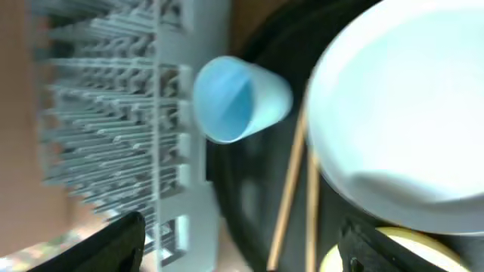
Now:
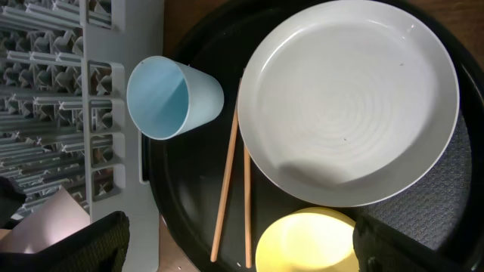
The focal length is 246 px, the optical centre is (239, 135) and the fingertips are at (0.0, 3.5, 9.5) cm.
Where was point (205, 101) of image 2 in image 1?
[272, 101]
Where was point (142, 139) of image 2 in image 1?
[207, 140]
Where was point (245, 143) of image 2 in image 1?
[313, 148]
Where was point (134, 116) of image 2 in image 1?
[200, 117]
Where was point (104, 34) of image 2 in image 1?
[175, 37]
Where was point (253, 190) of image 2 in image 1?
[321, 201]
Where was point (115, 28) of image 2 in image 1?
[184, 30]
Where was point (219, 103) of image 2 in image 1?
[287, 104]
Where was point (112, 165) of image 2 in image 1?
[178, 164]
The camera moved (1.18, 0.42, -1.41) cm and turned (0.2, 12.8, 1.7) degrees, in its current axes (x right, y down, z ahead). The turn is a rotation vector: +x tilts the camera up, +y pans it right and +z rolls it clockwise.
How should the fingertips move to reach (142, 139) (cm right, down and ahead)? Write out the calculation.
In image 1: (207, 140)
Lens distortion: small
Without the rotation = (207, 140) rotated by (-0.2, -12.8, -1.7) degrees = (149, 143)
Parallax in x = 149 − 142 = 7 px, too small to triangulate
Estimated depth ≈ 31.7 cm
Right of the camera = (x − centre x) × depth / focal length = (142 − 239) × 31.7 / 246 = -12.5 cm
Down from the camera = (y − centre y) × depth / focal length = (139 − 135) × 31.7 / 246 = 0.5 cm
Offset = (right, down, depth) − fingertips = (-12.5, 0.5, 31.7) − (0.0, 3.5, 9.5) = (-12.5, -3.0, 22.2) cm
Between the fingers? no
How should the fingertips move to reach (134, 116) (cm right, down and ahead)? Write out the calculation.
In image 1: (200, 117)
Lens distortion: small
Without the rotation = (200, 117) rotated by (-0.2, -12.8, -1.7) degrees = (140, 119)
Parallax in x = 140 − 134 = 6 px, too small to triangulate
Estimated depth ≈ 24.5 cm
Right of the camera = (x − centre x) × depth / focal length = (134 − 239) × 24.5 / 246 = -10.5 cm
Down from the camera = (y − centre y) × depth / focal length = (116 − 135) × 24.5 / 246 = -1.9 cm
Offset = (right, down, depth) − fingertips = (-10.5, -1.9, 24.5) − (0.0, 3.5, 9.5) = (-10.5, -5.4, 15.0) cm
Between the fingers? no
